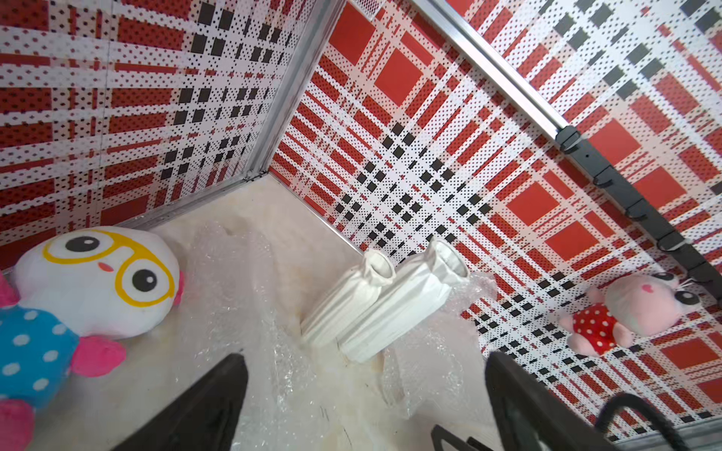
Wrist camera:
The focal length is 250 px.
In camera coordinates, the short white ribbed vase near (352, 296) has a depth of 334 mm.
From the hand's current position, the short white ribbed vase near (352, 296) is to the left.
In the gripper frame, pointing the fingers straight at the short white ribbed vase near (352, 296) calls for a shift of 16 mm left and 144 mm down.
